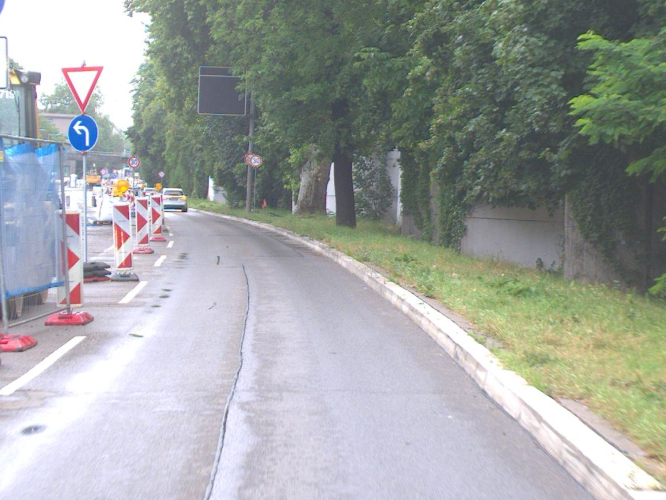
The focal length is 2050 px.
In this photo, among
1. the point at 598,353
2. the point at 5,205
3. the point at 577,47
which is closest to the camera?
the point at 598,353

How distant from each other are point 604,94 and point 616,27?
3.28ft

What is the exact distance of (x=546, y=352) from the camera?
1617cm

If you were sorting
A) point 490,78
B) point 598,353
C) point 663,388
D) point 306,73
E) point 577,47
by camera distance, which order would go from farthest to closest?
point 306,73 > point 490,78 > point 577,47 > point 598,353 > point 663,388

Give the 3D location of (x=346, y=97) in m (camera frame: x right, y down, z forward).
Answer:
(0.45, -4.92, 66.36)

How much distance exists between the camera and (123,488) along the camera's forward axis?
1031 cm

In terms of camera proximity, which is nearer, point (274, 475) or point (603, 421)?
point (274, 475)

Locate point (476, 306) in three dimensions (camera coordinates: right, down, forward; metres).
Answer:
(1.62, 0.63, 23.12)

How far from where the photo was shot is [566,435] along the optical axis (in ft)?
38.5

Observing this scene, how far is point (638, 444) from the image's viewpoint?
1131cm

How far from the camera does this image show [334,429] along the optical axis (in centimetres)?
1274

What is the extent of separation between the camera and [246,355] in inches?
706

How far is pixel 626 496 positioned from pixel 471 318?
12.0 meters

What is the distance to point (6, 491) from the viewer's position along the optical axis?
33.3 ft

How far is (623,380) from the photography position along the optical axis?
14232 millimetres

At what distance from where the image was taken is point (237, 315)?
23.6 meters

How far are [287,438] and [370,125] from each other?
179ft

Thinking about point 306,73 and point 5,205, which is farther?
point 306,73

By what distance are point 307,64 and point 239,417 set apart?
182ft

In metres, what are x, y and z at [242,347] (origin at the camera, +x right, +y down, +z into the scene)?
(-0.84, 0.90, 19.02)

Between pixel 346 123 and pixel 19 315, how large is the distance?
47.2 meters

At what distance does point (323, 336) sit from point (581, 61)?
8.06 metres

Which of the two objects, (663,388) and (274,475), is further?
(663,388)
